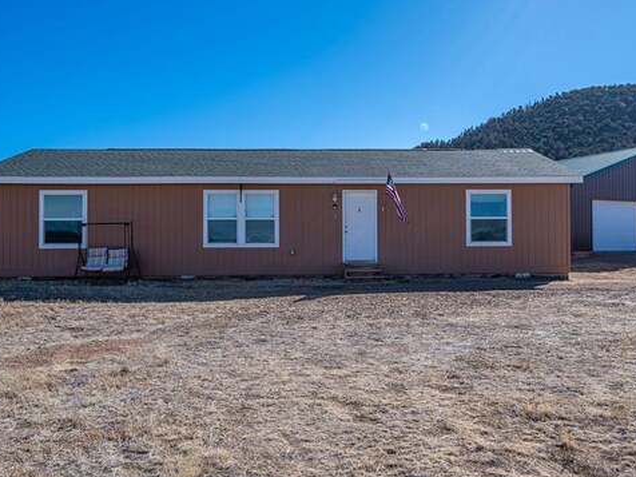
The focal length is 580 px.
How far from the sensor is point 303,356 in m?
5.77

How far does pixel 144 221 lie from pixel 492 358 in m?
9.60

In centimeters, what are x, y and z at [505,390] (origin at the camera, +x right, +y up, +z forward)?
(143, -116, 437)

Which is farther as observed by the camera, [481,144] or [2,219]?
[481,144]

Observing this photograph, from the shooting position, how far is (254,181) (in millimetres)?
12998

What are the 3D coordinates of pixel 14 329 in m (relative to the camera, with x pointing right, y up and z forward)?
(-3.85, -1.15, 7.56)

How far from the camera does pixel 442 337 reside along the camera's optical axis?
21.6 feet

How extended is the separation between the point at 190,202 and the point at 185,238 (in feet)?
2.69

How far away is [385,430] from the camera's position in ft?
11.9

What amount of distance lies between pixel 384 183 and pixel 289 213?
2265 millimetres

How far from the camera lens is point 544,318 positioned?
7716 millimetres

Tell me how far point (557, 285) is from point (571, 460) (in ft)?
31.7

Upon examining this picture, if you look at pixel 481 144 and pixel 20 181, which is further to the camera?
pixel 481 144

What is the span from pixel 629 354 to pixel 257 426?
3776 mm

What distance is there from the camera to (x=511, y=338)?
640 centimetres

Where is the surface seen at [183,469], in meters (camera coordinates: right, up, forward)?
(-0.70, -1.21, 3.09)

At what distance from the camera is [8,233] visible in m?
12.9

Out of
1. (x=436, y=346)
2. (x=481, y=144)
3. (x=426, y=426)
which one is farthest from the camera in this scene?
(x=481, y=144)

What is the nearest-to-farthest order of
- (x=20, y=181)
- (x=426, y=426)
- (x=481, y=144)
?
(x=426, y=426) < (x=20, y=181) < (x=481, y=144)

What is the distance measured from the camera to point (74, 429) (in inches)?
148

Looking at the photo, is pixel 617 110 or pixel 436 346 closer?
pixel 436 346

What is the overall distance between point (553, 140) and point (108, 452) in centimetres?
5039

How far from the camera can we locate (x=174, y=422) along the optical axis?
3836mm
